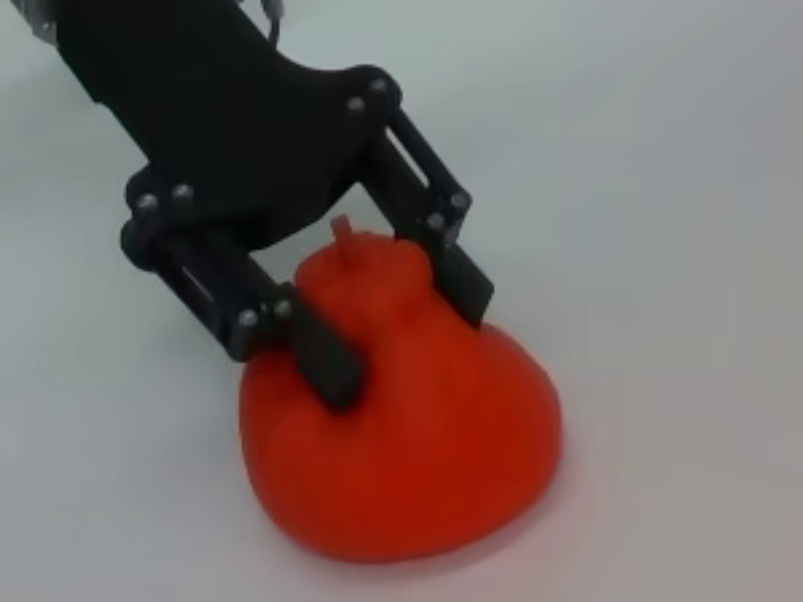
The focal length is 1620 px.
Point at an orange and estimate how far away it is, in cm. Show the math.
Location: (420, 434)
Opposite edges: (279, 525), (472, 327)
Apparent size = √((472 - 279)² + (525 - 327)²) = 277 px
True size ≈ 7.4 cm
Depth = focal length · true size / apparent size = 1620 · 7.4 / 277 = 43.3 cm
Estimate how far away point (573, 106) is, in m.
0.59
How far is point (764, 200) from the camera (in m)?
0.51
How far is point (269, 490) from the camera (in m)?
0.44
